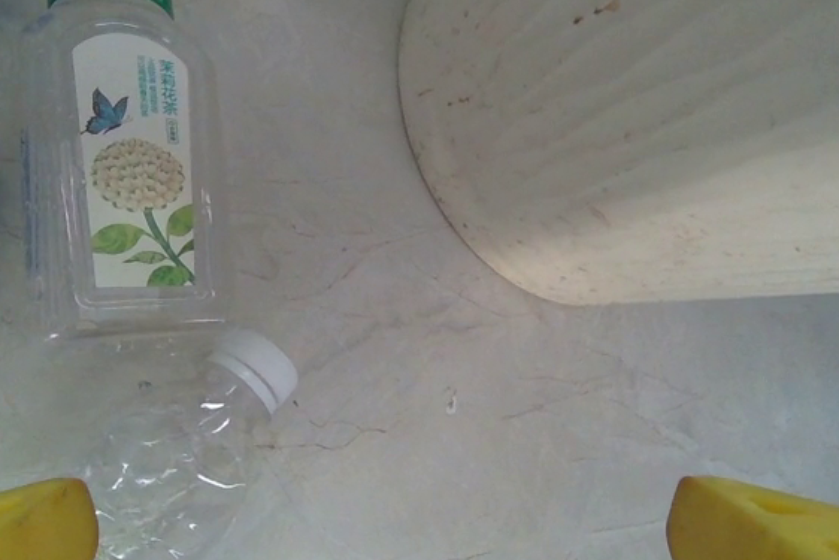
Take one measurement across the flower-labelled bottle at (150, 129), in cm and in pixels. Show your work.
Real size ≈ 5.5 cm
Endpoints: (24, 133), (219, 127)
Size in pixels = √((219 − 24)² + (133 − 127)²) = 195 px
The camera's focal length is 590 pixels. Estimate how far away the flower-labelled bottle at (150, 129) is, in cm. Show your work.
Depth = focal length × real size / size in pixels = 590 × 5.5 / 195 = 16.6 cm
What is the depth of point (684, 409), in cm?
35.5
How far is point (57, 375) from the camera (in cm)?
20.0
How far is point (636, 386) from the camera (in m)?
0.338
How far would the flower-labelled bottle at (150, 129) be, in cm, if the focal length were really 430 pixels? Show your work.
Depth = focal length × real size / size in pixels = 430 × 5.5 / 195 = 12.1 cm
